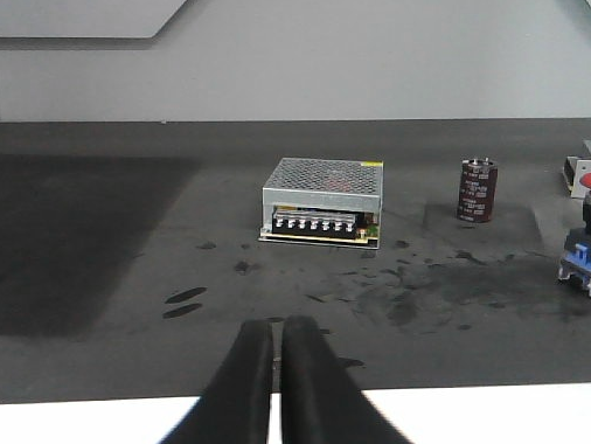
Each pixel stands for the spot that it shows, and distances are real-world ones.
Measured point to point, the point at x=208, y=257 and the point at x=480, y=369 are 21.3 cm apart.
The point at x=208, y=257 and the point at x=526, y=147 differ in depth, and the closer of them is the point at x=208, y=257.
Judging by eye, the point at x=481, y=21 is 93.2 cm from the camera.
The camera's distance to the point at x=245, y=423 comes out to 7.9 cm.
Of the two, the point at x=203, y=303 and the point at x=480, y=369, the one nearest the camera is the point at x=480, y=369.
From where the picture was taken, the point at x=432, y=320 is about 35.7 cm away.
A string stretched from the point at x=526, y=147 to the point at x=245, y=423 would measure 79.2 cm.
